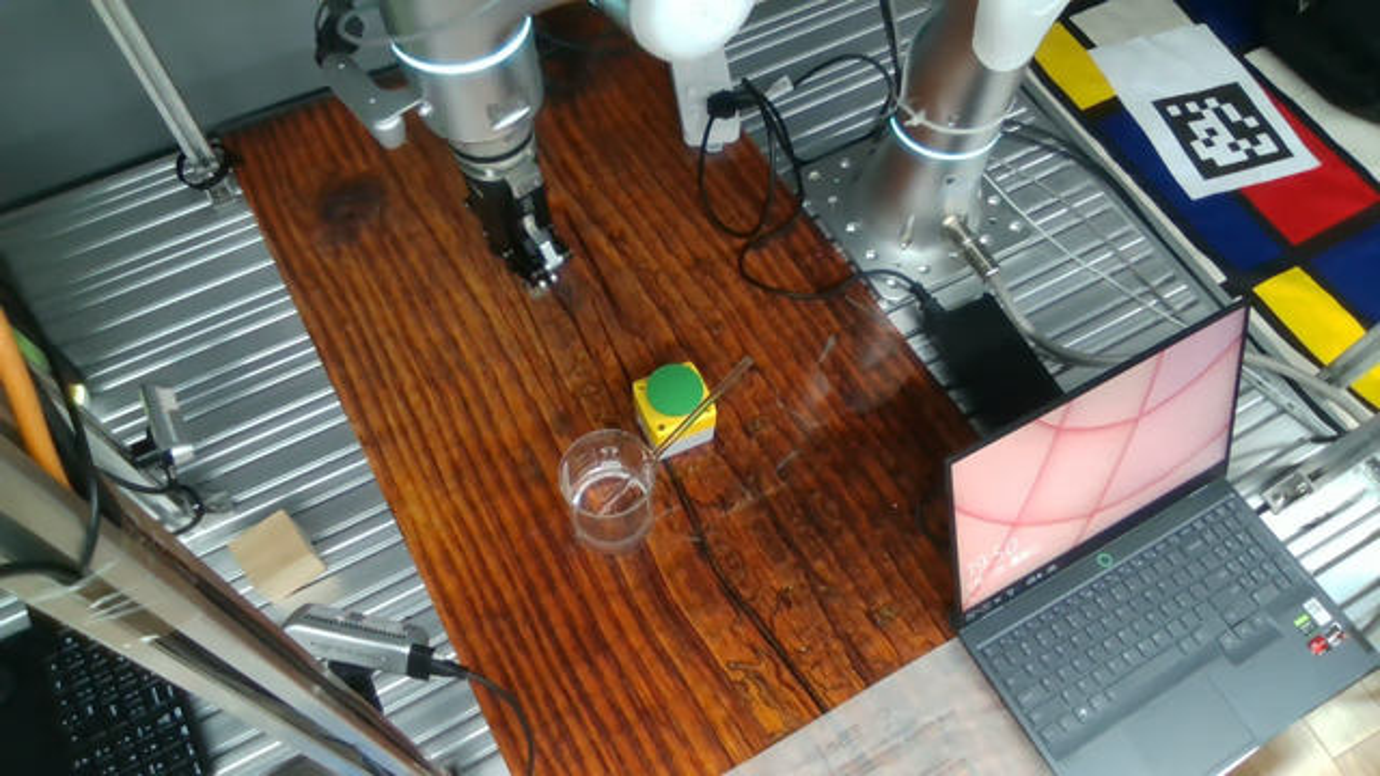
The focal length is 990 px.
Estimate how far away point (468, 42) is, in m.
0.664
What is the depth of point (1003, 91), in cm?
100.3
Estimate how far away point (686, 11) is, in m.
0.615
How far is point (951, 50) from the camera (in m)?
0.966
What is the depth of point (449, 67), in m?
0.694
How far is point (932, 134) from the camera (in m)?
1.059
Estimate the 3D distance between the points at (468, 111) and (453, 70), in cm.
3.2
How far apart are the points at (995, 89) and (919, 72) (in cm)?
7.8
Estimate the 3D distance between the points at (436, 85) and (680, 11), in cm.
19.5
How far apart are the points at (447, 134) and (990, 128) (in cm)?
59.3
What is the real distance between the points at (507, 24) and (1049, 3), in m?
0.516
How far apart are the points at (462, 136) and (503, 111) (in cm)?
3.9
